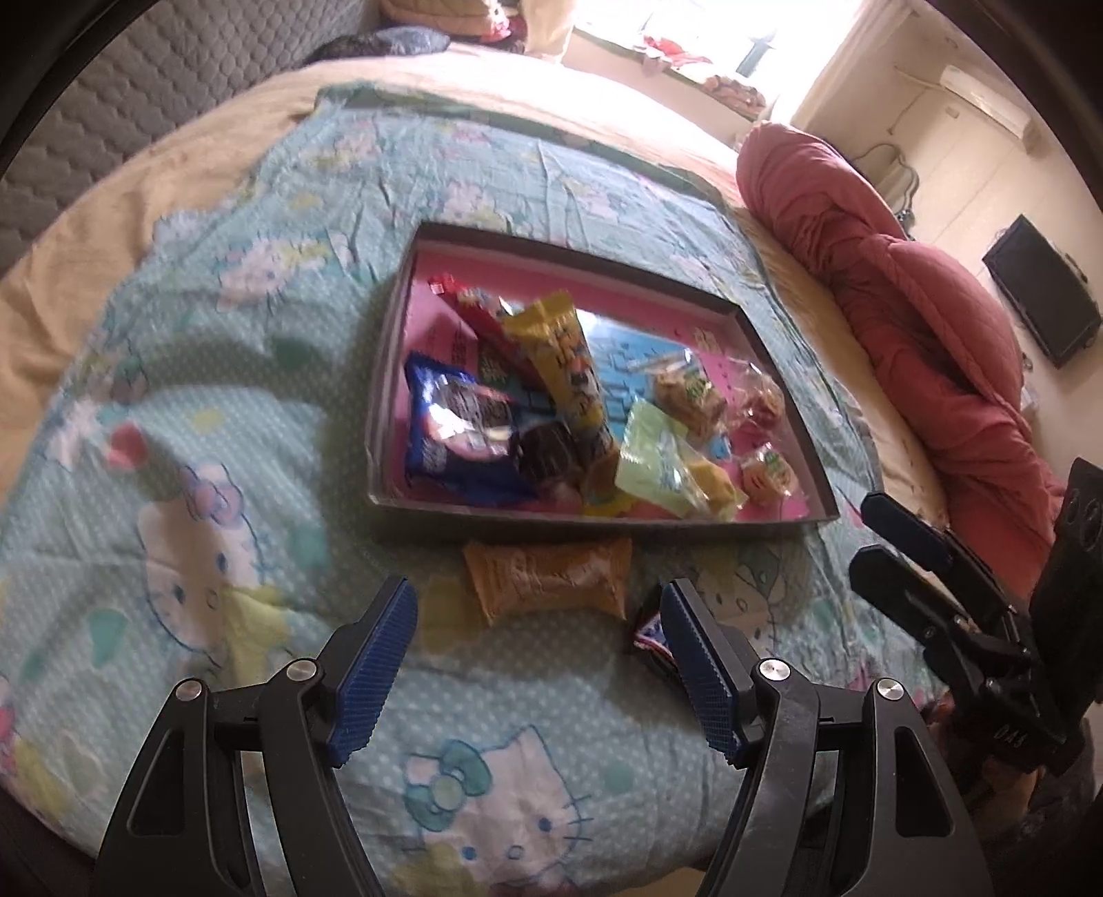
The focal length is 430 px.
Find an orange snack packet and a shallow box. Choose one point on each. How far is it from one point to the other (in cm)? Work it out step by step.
Orange snack packet: at (547, 576), depth: about 17.6 cm
Shallow box: at (387, 386), depth: about 19.6 cm
Difference in the image plane: about 11.6 cm
Depth difference = 19.6 - 17.6 = 2.0 cm
Distance = sqrt(difference in the image plane^2 + depth difference^2) = sqrt(11.6^2 + 2.0^2) = 11.8 cm
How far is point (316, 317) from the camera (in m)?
0.211
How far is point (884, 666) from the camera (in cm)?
23.8
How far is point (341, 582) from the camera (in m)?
0.152
